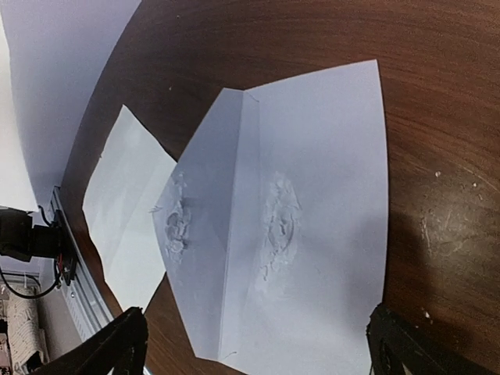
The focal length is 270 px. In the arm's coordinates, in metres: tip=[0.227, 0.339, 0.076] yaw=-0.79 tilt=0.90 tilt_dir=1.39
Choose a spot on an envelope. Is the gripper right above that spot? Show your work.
Envelope: at (125, 211)
Spot straight below the gripper: (322, 303)
Offset right in the picture ≈ -0.230 m
Offset up in the picture ≈ 0.082 m
Picture right, in the arm's axes = (cos(yaw), sin(yaw)) = (cos(-0.79), sin(-0.79)) = (0.704, -0.710)
Picture up, in the arm's axes = (-sin(yaw), cos(yaw)) = (0.710, 0.704)
Move = offset right · picture right + offset up · picture up = -0.230 · (0.704, -0.710) + 0.082 · (0.710, 0.704) = (-0.104, 0.221) m
Target = tip + move = (0.227, 0.339) + (-0.104, 0.221) = (0.123, 0.560) m
Length of the move = √((-0.104)² + 0.221²) = 0.244 m
Lined up (within 0.02 m)? 0.244 ≥ 0.02, so no
